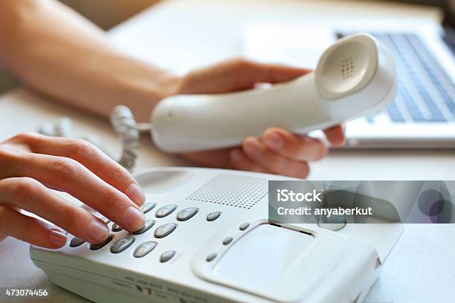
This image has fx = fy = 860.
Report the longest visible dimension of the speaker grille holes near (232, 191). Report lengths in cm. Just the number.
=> 5.1
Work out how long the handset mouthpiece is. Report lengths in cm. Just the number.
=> 5.1
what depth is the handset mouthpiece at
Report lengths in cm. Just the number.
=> 57.6
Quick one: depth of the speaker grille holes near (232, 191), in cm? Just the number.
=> 53.8
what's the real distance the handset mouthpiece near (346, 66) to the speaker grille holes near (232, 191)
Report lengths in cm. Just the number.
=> 11.9
